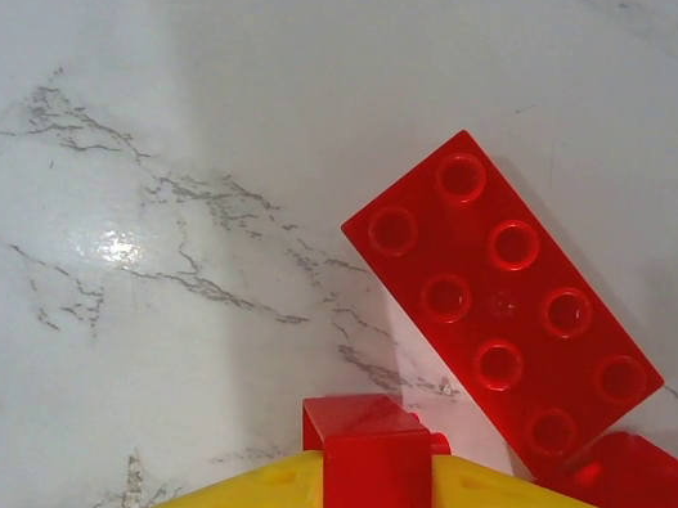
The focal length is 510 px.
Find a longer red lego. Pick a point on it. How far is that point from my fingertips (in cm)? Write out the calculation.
Where the fingertips would meet: pixel (379, 481), depth: about 9.3 cm
Longer red lego: pixel (452, 242), depth: about 9.6 cm
Ahead = object depth - fingertip depth = 9.6 - 9.3 = 0.3 cm
Right of the fingertips: about 1.4 cm
Down from the fingertips: about -4.4 cm
Straight-line distance = sqrt(ahead^2 + right^2 + down^2) = sqrt(0.3^2 + 1.4^2 + (-4.4)^2) = 4.6 cm
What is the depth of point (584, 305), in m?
0.09
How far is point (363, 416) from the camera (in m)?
0.10
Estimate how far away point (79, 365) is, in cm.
12.3
